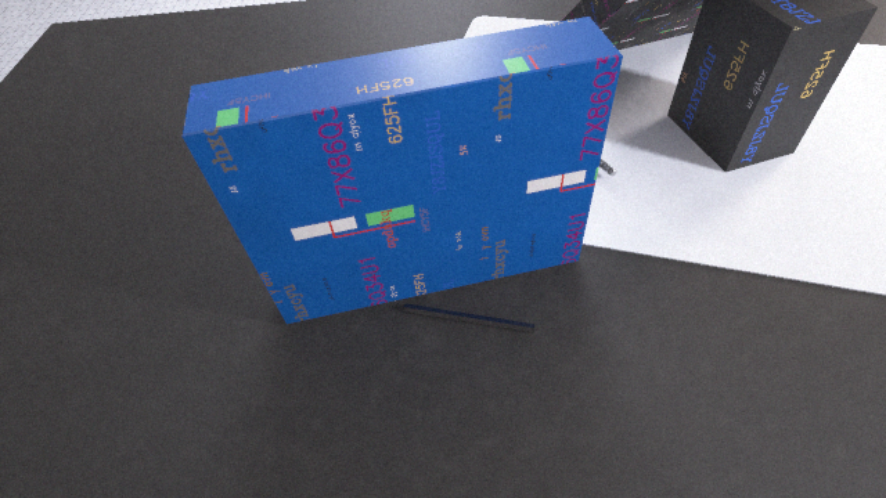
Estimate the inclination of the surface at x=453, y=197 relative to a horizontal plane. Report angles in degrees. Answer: 90 deg
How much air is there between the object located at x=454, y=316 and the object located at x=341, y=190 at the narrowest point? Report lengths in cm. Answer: 0.5 cm
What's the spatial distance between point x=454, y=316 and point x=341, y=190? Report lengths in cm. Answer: 11.4 cm
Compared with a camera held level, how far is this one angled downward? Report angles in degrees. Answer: 50 deg
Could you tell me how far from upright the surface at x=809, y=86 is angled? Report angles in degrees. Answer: 0 deg
